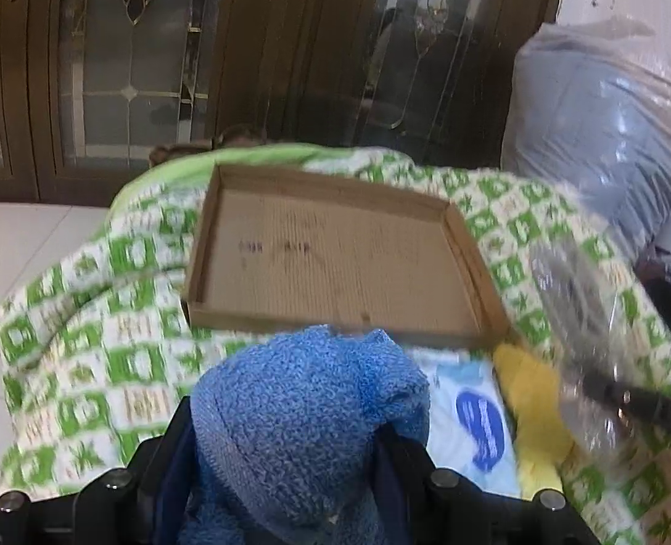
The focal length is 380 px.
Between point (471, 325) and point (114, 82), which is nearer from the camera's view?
point (471, 325)

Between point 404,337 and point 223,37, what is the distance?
988 millimetres

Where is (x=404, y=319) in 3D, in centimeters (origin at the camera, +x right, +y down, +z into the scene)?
(6.7, 4.4, 36.1)

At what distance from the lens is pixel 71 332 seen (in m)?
0.27

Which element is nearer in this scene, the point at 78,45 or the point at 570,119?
the point at 570,119

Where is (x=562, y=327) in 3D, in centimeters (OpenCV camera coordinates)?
(15.2, 3.2, 21.8)

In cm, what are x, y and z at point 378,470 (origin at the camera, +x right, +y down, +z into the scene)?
(1.2, 4.8, 8.3)

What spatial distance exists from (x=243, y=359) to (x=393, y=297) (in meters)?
0.30

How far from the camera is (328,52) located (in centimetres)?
96.2

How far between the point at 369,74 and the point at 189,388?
104.8 centimetres

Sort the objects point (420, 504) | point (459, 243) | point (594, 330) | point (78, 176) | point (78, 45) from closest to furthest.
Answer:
point (420, 504) < point (594, 330) < point (459, 243) < point (78, 45) < point (78, 176)

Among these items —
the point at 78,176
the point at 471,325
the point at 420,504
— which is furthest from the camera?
the point at 78,176

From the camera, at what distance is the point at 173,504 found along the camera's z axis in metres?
0.07

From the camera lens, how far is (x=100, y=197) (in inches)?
44.13

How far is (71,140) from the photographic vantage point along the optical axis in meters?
0.99

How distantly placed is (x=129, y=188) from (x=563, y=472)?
61.7 centimetres

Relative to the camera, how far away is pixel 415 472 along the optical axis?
0.246ft

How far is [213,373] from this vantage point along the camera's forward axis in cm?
9.1

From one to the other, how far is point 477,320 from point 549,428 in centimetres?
14.1

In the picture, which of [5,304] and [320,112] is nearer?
[5,304]

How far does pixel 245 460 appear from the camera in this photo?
0.07 m

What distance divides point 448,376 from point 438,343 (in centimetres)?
3.9

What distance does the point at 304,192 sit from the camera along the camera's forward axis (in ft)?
1.45
